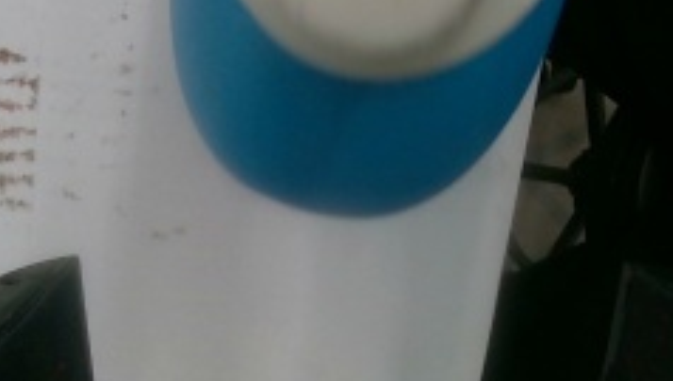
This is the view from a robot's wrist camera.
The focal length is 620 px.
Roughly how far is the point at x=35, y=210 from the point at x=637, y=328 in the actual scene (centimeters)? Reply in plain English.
A straight line from the point at x=35, y=210 to the point at x=637, y=328 would be 26.9 centimeters long.

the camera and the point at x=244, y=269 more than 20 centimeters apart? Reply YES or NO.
YES

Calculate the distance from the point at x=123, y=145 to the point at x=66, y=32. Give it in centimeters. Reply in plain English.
Measured in 3D, the distance from the point at x=123, y=145 to the point at x=66, y=32 is 5.8 centimeters.

